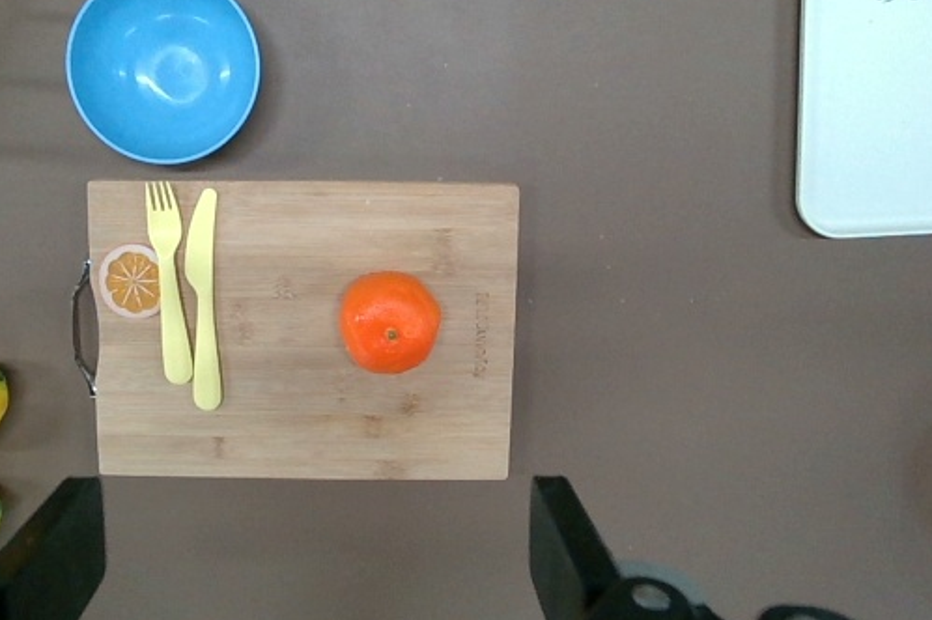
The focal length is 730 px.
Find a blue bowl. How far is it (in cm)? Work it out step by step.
Pixel: (161, 43)
Endpoints: (68, 65), (258, 65)
Span in the image = 258 − 68 = 190 px
True span ≈ 13.0 cm
Depth = focal length × true span ÷ span in the image = 730 × 13.0 ÷ 190 = 49.9 cm
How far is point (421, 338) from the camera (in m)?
0.507
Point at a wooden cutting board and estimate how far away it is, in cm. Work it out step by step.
Pixel: (303, 415)
Endpoints: (99, 326), (512, 333)
Span in the image = √((512 − 99)² + (333 − 326)²) = 413 px
True span ≈ 32.0 cm
Depth = focal length × true span ÷ span in the image = 730 × 32.0 ÷ 413 = 56.6 cm
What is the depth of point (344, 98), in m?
0.551
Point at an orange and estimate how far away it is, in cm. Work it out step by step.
Pixel: (389, 322)
Endpoints: (391, 271), (391, 372)
Span in the image = 372 − 271 = 101 px
True span ≈ 7.2 cm
Depth = focal length × true span ÷ span in the image = 730 × 7.2 ÷ 101 = 52.0 cm
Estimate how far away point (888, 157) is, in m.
0.556
